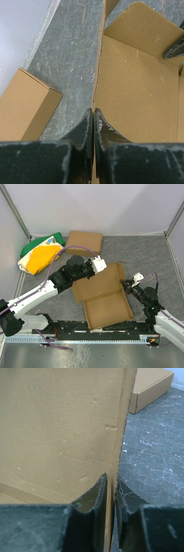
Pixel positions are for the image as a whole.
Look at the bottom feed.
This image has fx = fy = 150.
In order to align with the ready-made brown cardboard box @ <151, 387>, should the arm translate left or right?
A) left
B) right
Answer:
B
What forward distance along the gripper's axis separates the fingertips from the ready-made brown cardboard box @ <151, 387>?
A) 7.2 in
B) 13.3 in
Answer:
B
